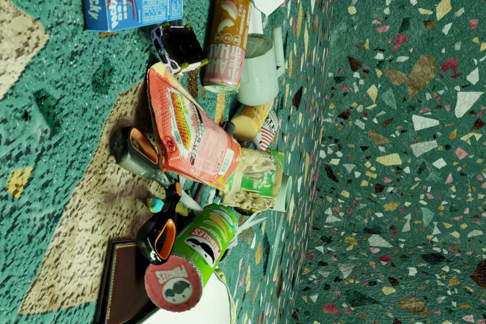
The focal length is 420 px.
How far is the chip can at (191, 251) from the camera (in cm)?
58.8
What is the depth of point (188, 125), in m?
0.518
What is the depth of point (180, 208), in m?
0.538
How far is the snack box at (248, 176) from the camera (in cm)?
82.1
